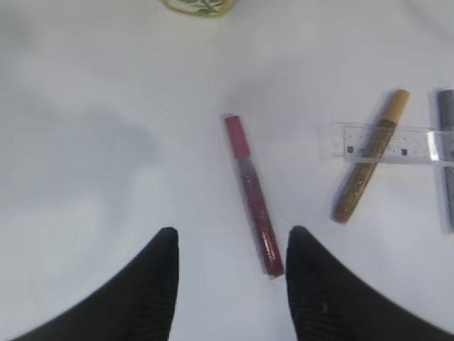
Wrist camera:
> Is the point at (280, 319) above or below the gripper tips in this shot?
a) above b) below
b
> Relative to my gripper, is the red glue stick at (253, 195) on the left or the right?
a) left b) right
b
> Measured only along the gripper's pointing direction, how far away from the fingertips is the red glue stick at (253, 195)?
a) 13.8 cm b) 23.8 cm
a
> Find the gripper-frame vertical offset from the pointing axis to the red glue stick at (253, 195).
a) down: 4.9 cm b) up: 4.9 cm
a
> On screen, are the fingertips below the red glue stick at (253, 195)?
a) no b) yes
b
